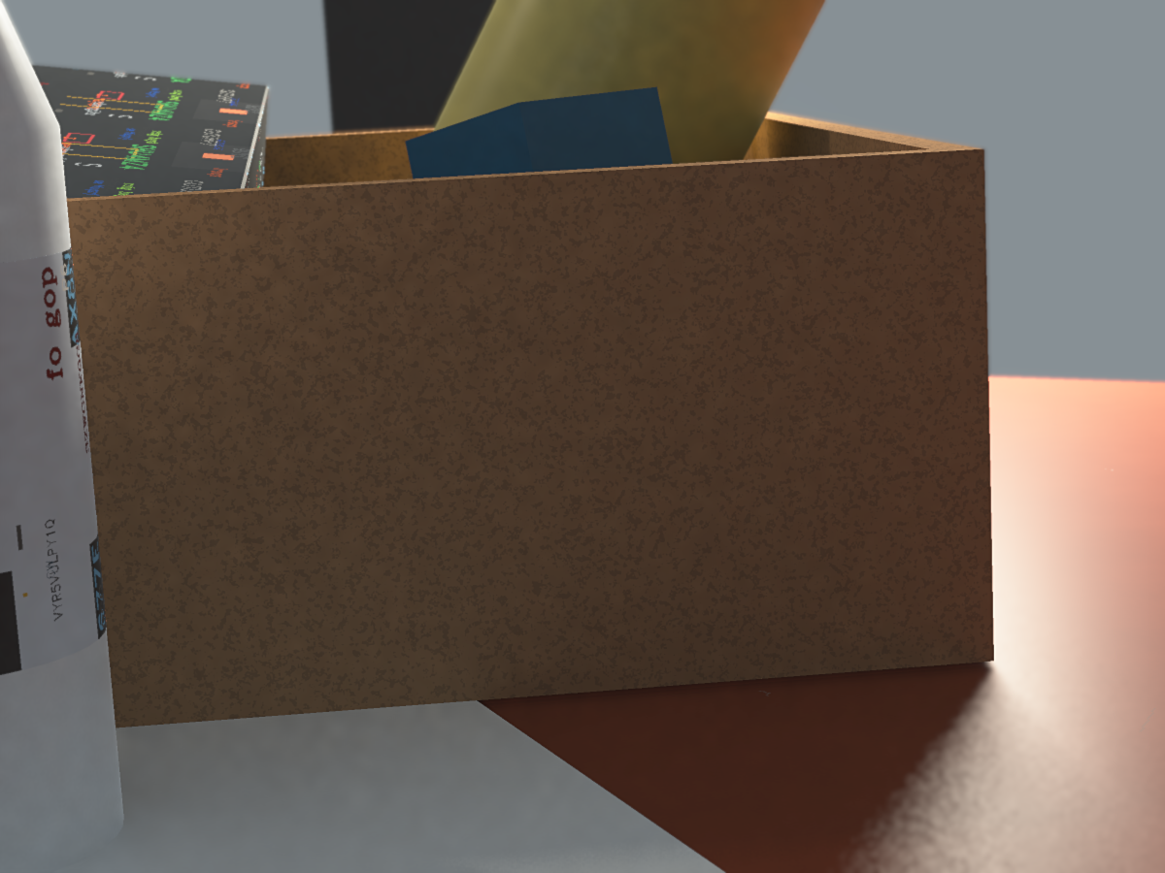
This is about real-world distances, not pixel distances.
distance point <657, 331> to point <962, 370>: 71 millimetres
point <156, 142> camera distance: 607 millimetres
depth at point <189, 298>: 489 millimetres
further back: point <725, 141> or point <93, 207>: point <725, 141>
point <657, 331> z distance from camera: 500 millimetres
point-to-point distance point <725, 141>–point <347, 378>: 205 millimetres
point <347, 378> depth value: 495 millimetres
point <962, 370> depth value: 508 millimetres
